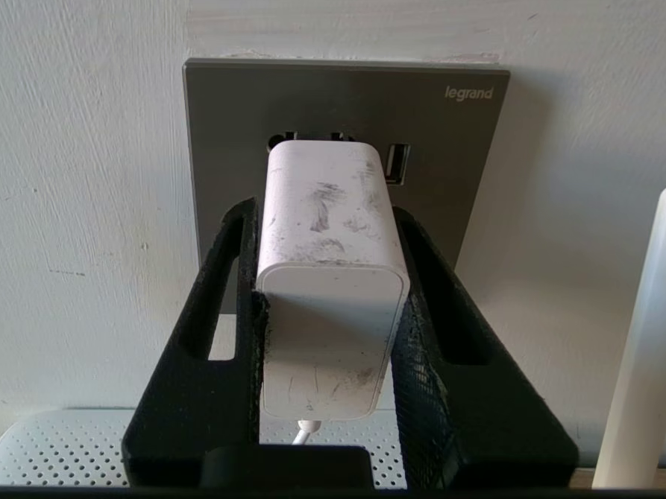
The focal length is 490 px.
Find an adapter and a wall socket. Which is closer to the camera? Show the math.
Adapter: at (330, 261), depth ~ 9.4 cm
Wall socket: at (456, 150), depth ~ 14.1 cm
Compare the depths: 9.4 < 14.1
Answer: adapter
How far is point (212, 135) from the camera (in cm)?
13.9
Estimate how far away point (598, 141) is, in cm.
14.9
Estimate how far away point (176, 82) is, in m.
0.140
